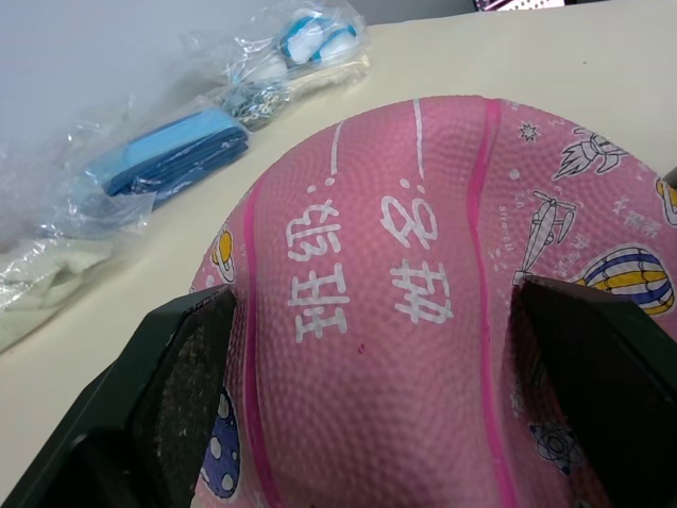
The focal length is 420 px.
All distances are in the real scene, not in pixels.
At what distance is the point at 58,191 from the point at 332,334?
0.449m

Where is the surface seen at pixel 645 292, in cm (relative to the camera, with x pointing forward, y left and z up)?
(9.7, -7.3, -0.9)

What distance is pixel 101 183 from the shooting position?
431 millimetres

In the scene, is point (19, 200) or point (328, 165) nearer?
point (328, 165)

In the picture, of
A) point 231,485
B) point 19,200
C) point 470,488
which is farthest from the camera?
point 19,200

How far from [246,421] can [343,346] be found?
1.20 inches

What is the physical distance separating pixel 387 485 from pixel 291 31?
0.654 m

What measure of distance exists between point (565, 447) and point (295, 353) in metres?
0.059

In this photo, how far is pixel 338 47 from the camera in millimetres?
609

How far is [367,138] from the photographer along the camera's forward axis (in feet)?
0.327

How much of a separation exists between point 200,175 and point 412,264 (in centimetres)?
45.4

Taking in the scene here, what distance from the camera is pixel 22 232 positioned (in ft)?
1.289

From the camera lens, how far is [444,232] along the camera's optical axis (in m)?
0.088

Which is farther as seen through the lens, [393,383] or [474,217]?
[474,217]

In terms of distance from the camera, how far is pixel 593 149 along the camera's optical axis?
0.106 meters

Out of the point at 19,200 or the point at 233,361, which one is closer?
the point at 233,361

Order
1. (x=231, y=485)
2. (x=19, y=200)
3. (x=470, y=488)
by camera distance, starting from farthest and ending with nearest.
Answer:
(x=19, y=200) > (x=231, y=485) > (x=470, y=488)

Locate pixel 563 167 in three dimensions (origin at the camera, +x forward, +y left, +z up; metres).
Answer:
(0.106, -0.059, 0.022)

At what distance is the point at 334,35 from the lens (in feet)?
1.988

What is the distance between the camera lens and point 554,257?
10.3cm

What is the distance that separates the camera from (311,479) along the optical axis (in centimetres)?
7.0

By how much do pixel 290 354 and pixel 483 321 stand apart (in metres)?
0.041

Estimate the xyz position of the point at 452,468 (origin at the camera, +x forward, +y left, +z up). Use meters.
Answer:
(0.064, -0.018, -0.033)
